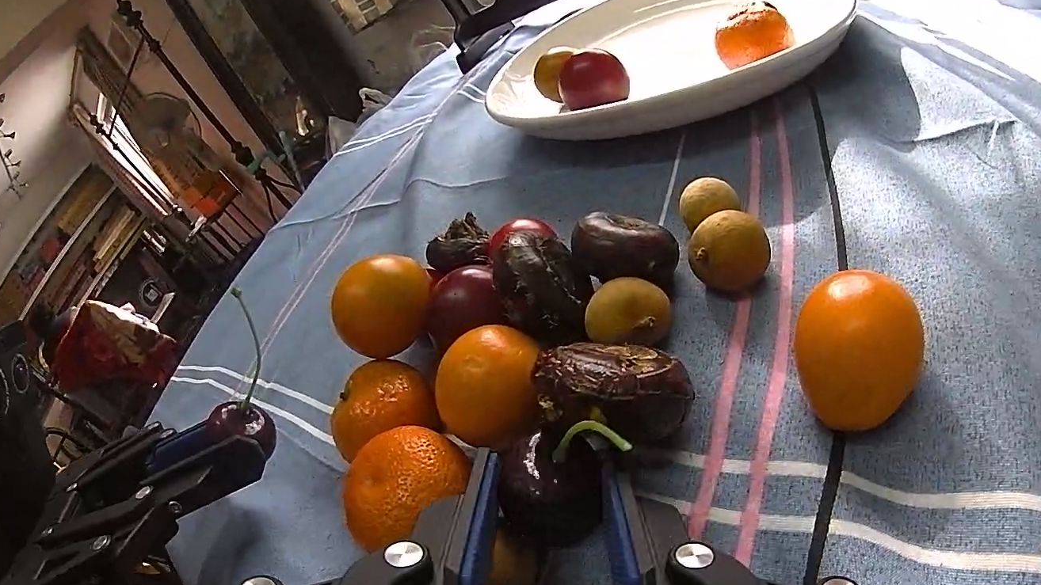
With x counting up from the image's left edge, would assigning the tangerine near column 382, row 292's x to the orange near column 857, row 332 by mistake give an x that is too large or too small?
too small
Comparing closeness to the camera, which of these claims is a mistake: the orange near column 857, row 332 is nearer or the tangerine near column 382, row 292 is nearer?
the tangerine is nearer
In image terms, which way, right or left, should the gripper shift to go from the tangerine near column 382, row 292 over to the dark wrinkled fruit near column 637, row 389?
right
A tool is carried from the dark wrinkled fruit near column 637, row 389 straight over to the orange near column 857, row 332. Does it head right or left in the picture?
right
